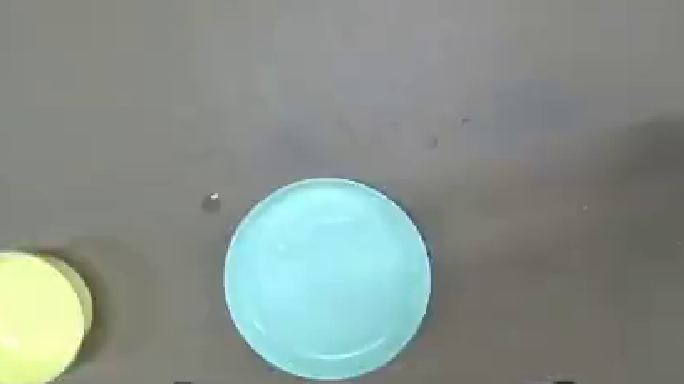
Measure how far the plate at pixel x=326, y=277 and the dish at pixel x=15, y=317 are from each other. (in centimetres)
28.3cm

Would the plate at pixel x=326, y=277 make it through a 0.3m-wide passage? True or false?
true

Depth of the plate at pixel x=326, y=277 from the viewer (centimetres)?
59.5cm

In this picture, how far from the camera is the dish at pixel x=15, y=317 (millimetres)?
583mm

